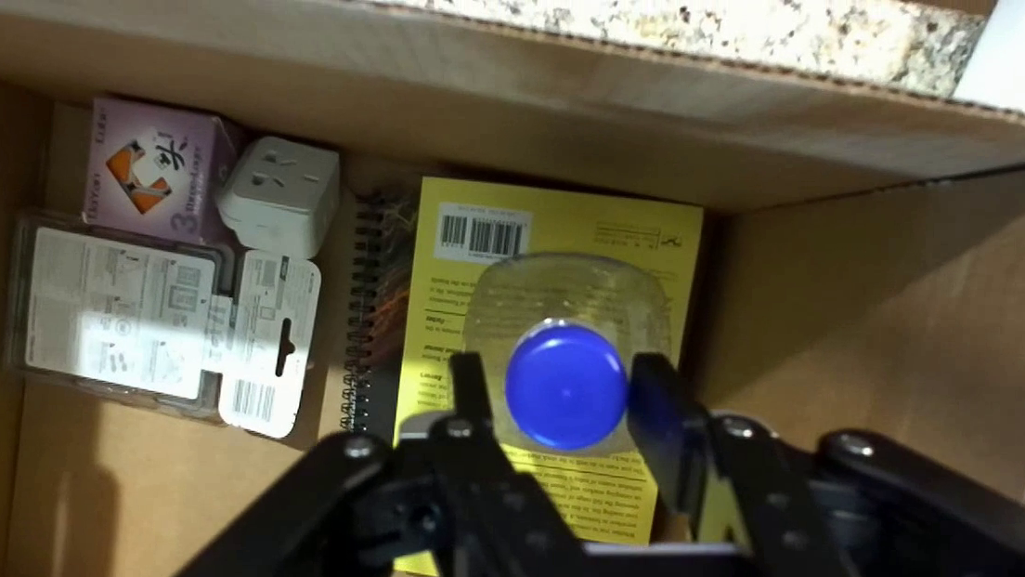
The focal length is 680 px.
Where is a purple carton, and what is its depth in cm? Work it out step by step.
Position in the image: (164, 150)
Edge pixels: (89, 164), (226, 178)
Apparent size = sqrt((226 - 89)^2 + (178 - 164)^2) = 138 px
Physical size ≈ 6.5 cm
Depth = focal length * physical size / apparent size = 680 * 6.5 / 138 = 32.0 cm
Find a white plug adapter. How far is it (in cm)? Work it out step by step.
Position in the image: (280, 193)
Edge pixels: (265, 250), (292, 142)
Apparent size = sqrt((292 - 265)^2 + (250 - 142)^2) = 111 px
Physical size ≈ 5.9 cm
Depth = focal length * physical size / apparent size = 680 * 5.9 / 111 = 36.1 cm
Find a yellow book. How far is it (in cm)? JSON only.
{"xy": [486, 221], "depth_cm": 34.3}
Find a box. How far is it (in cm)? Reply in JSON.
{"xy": [45, 491], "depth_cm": 41.5}
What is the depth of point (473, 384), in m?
0.151
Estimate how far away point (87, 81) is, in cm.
30.1
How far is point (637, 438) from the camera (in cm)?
16.9
